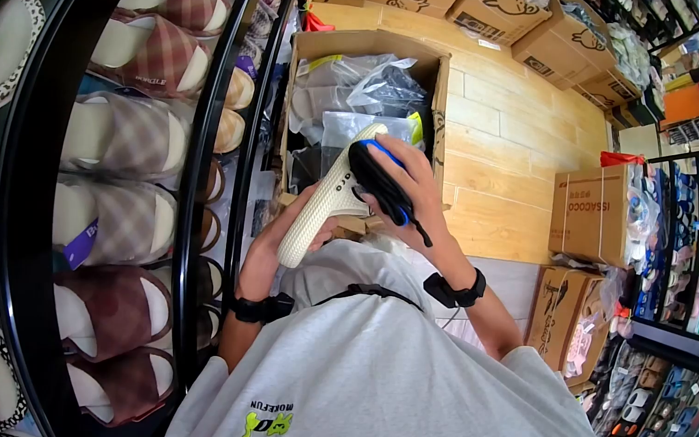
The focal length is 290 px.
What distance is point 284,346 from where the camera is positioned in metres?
0.299

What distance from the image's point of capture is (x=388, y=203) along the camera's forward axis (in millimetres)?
327

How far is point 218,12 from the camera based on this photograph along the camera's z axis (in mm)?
311

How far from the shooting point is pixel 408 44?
0.728 m

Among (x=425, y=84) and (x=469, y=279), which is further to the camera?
(x=425, y=84)

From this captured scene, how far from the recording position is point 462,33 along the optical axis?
167.2cm

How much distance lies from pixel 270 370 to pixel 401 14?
6.738ft

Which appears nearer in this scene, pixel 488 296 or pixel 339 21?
pixel 488 296

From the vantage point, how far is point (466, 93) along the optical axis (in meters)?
1.663

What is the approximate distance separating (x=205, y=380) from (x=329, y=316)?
0.187 meters

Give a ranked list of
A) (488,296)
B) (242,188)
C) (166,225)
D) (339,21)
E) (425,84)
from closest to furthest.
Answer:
(166,225) → (488,296) → (242,188) → (425,84) → (339,21)

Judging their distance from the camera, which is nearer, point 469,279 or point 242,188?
point 469,279

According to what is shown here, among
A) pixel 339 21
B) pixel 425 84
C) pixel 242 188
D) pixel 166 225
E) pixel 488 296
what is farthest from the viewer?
pixel 339 21

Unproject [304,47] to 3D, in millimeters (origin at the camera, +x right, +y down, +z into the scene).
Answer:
(-132, -519, 741)

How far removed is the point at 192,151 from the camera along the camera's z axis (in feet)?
1.026

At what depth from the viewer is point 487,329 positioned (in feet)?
1.294

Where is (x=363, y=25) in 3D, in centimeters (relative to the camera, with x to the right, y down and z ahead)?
(10.3, -127.8, 156.8)

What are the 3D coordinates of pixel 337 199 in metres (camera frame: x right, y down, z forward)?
(-0.015, -0.023, 0.356)

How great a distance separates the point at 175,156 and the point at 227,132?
222 mm

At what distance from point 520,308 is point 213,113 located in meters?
2.061

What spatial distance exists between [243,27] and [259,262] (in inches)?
14.06

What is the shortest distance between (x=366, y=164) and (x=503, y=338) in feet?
1.162

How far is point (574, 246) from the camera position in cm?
148.3
